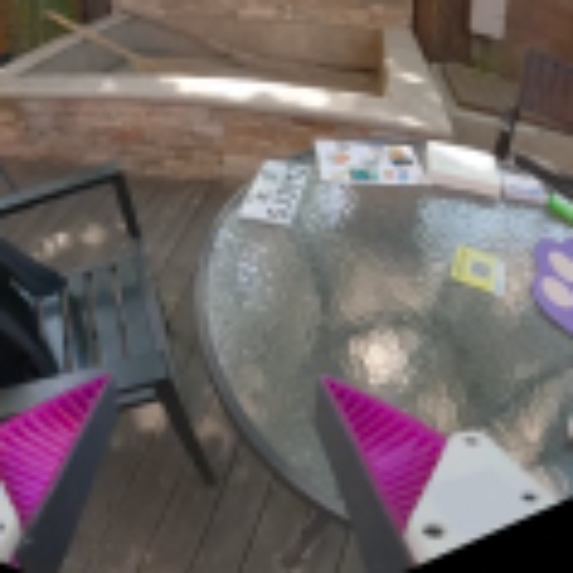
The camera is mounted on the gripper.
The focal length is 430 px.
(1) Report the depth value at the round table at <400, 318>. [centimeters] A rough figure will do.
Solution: 56 centimeters
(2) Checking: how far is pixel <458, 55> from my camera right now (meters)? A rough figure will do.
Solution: 3.02 meters
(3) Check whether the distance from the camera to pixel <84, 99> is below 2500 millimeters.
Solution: yes
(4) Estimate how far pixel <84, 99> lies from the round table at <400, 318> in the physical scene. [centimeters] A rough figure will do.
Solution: 188 centimeters
